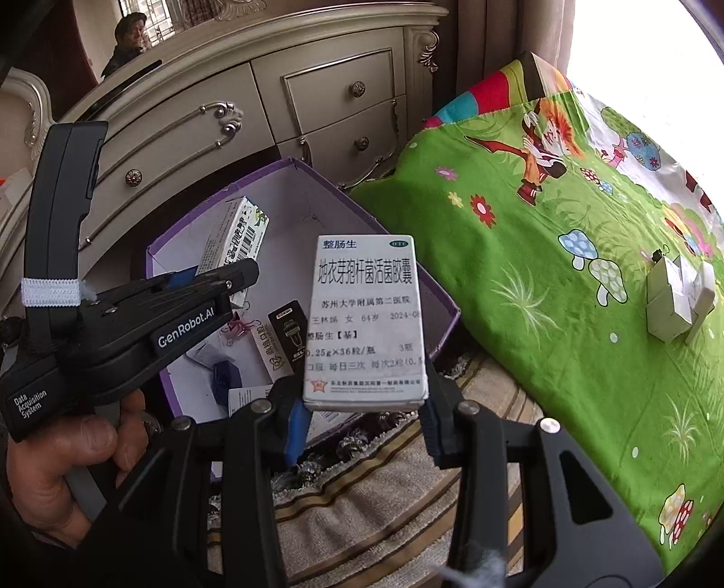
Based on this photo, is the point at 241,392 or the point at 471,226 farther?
the point at 241,392

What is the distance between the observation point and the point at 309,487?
0.12 m

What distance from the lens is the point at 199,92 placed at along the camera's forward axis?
0.26 meters

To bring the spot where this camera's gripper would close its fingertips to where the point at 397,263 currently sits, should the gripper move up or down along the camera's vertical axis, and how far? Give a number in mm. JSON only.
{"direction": "up", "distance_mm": 43}

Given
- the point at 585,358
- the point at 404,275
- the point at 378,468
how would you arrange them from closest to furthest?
the point at 404,275
the point at 378,468
the point at 585,358

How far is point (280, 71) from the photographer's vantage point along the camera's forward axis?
294 millimetres

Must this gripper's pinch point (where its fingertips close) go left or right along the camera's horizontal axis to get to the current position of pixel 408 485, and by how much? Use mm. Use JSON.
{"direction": "right", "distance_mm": 20}

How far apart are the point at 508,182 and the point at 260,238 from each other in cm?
26.6

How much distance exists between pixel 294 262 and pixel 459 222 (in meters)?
0.24

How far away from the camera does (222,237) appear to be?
16.8 cm

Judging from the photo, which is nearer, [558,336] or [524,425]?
[524,425]

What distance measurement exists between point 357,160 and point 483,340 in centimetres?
41.2

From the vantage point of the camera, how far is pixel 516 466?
10.7cm

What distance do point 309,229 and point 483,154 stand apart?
0.27 m

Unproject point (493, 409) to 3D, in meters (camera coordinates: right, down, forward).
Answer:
(0.078, 0.079, 0.145)

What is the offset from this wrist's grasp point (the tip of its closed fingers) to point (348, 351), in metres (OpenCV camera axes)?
(-0.007, -0.014, -0.042)

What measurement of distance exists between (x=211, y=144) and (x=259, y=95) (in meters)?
0.10

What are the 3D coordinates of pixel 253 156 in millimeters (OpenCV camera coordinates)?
(-179, -197, 384)

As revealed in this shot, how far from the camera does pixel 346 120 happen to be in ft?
1.36

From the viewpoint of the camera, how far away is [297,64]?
29.7cm

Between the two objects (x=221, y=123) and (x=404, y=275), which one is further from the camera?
(x=221, y=123)

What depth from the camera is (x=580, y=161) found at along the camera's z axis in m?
0.32

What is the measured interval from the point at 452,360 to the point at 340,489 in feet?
0.45

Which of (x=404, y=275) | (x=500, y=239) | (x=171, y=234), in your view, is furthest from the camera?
(x=171, y=234)

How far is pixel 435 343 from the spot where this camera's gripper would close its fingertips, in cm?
8.4

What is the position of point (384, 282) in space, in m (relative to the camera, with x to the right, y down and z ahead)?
(0.006, 0.001, 0.097)

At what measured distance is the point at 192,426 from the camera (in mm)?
61
